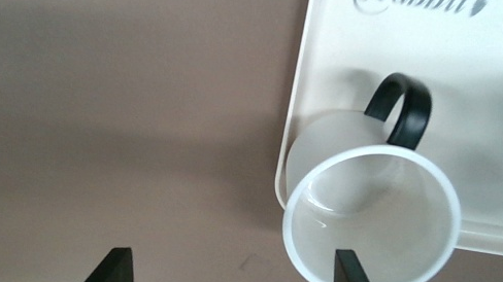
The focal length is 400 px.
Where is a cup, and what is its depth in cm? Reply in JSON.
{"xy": [368, 197], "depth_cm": 29.9}
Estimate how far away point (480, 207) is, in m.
0.303
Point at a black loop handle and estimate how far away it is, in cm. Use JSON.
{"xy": [411, 125], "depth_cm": 20.9}
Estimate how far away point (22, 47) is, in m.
0.282
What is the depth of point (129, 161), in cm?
30.5
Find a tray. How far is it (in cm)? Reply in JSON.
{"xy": [464, 4], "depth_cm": 26.0}
